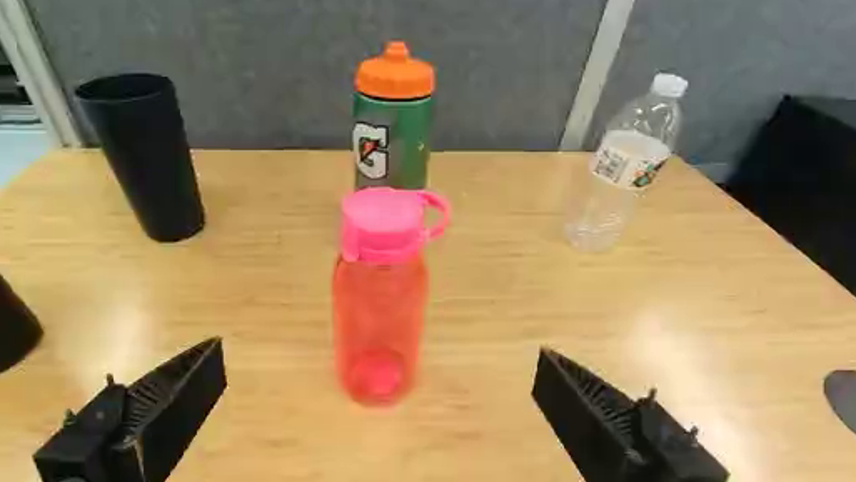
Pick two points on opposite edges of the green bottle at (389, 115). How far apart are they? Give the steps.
Real size ≈ 6.7 cm
Opposite edges: (355, 114), (432, 118)
Size in the image = sqrt((432 - 355)^2 + (118 - 114)^2) = 77 px
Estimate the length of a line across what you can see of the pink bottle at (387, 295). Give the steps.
Real size ≈ 5.9 cm
Opposite edges: (333, 289), (425, 300)
Size in the image = sqrt((425 - 333)^2 + (300 - 289)^2) = 93 px
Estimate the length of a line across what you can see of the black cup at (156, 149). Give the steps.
Real size ≈ 8.0 cm
Opposite edges: (113, 171), (185, 135)
Size in the image = sqrt((185 - 113)^2 + (171 - 135)^2) = 80 px
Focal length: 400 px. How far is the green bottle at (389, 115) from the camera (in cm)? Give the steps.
Depth = focal length * real size / size in the image = 400 * 6.7 / 77 = 34.8 cm
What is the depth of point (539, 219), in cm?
52.9
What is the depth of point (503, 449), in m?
0.30
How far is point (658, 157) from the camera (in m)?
0.39
